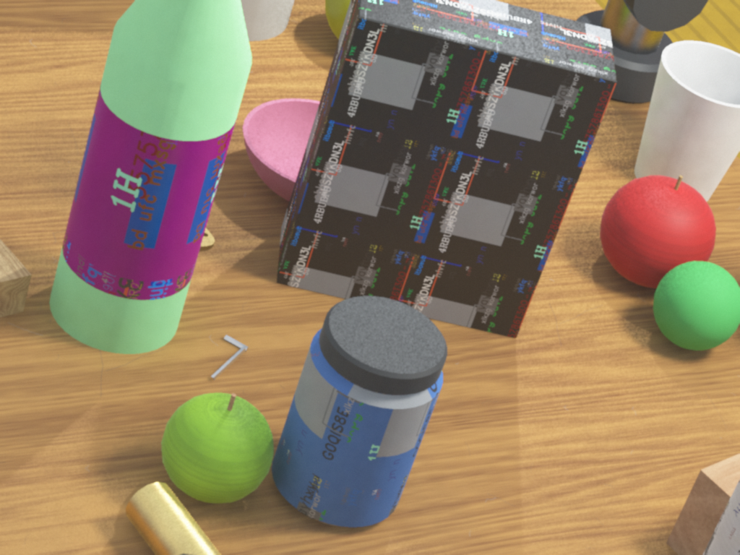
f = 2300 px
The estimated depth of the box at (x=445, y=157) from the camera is 1.35 m.
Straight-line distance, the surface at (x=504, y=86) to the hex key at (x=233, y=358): 0.22 m.
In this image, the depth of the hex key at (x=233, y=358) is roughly 1.33 m.
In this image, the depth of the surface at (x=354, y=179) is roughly 1.36 m.
